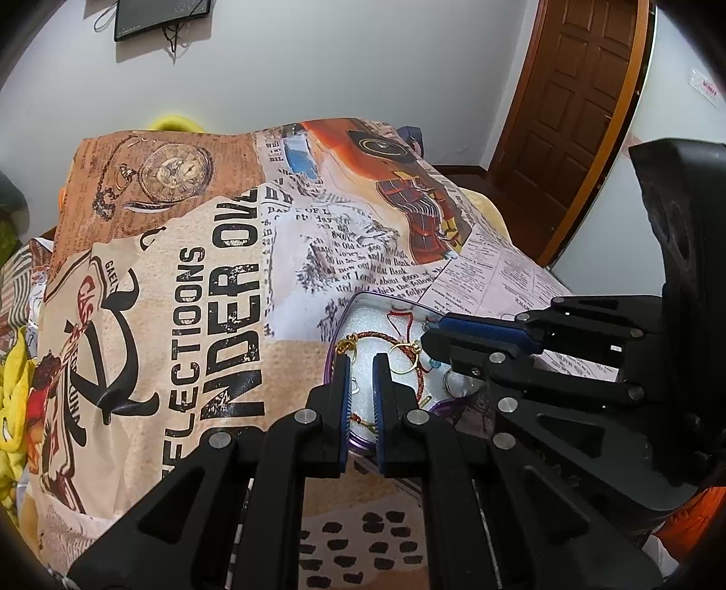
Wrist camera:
Depth of the point at (341, 443) from the viewer?
(A) 0.145 m
(B) 0.595 m
(C) 0.294 m
(D) 0.072 m
(D) 0.072 m
How far away does the point at (517, 301) sit from the point where this was shot?
(A) 0.121 m
(B) 0.063 m
(C) 0.233 m
(C) 0.233 m
What's farther from the viewpoint: the point at (435, 441) or the point at (228, 262)?
(A) the point at (228, 262)
(B) the point at (435, 441)
(A) the point at (228, 262)
Find the depth of the point at (432, 243).
(A) 0.593 m
(B) 0.304 m
(C) 0.080 m
(D) 0.156 m
(B) 0.304 m
what is distance of the point at (491, 133) to the camera
(A) 1.693 m
(B) 3.101 m
(C) 5.678 m
(A) 1.693 m
So how far away from us is the point at (596, 287) in this picture?
(A) 0.574 m
(B) 0.882 m
(B) 0.882 m
